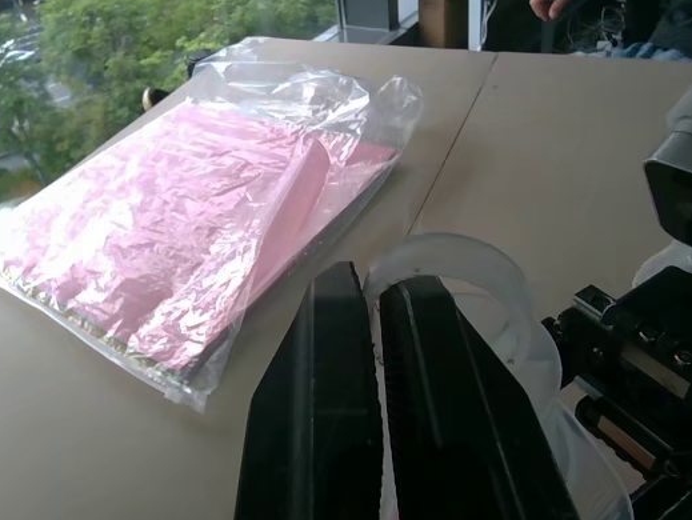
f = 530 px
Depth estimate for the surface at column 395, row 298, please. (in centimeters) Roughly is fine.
8 centimeters
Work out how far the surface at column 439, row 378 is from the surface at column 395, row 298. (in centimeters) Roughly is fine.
2 centimeters
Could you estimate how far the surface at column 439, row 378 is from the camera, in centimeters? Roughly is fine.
7 centimeters
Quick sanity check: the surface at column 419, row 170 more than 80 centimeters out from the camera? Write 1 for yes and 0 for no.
0
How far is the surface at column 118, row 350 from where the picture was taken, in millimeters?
354 millimeters
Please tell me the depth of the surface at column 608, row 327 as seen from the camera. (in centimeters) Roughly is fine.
16 centimeters
